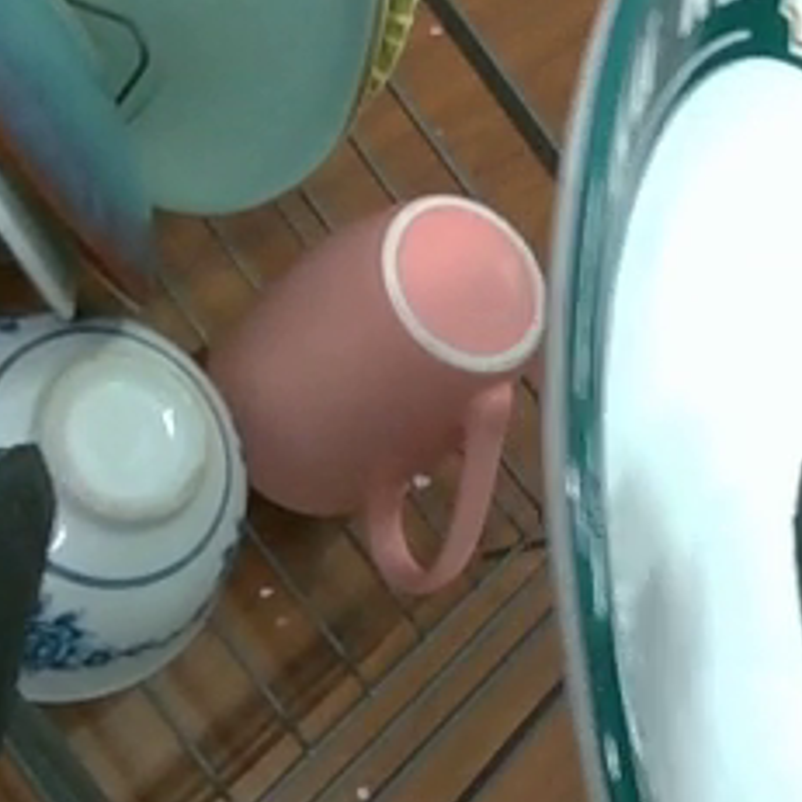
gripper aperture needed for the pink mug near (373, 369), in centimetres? Around 8.6 cm, I'd say.
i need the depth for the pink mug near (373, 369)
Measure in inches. 15.6 in, roughly.
